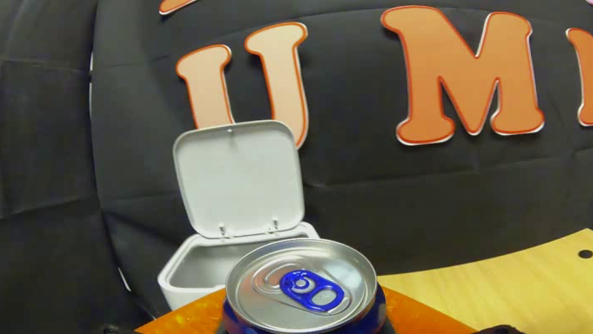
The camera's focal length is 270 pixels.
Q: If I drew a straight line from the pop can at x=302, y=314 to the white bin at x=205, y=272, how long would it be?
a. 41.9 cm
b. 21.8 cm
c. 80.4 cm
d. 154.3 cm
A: a. 41.9 cm
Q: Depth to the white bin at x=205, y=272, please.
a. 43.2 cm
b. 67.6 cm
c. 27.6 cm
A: a. 43.2 cm
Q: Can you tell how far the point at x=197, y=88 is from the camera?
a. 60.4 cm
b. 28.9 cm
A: a. 60.4 cm
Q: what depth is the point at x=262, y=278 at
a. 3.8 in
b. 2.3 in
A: a. 3.8 in
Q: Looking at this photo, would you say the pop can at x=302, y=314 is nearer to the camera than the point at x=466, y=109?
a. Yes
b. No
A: a. Yes
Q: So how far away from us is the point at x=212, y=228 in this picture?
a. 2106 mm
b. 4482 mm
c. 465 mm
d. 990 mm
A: c. 465 mm
